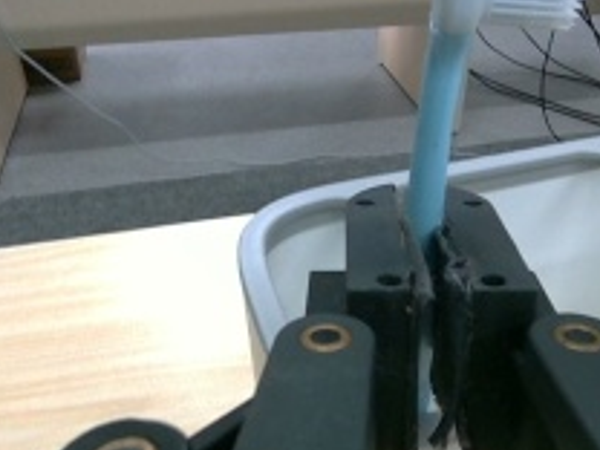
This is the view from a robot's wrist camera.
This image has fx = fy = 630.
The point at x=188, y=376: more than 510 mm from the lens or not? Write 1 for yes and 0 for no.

0

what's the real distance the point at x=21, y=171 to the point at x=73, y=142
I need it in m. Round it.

0.17 m

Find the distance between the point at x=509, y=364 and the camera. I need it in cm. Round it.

8 cm, roughly.

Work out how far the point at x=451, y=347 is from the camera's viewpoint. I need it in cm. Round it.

About 8 cm.

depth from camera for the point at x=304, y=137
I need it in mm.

Maybe 1749 mm.

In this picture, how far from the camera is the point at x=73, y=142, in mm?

Roughly 1728 mm from the viewpoint.

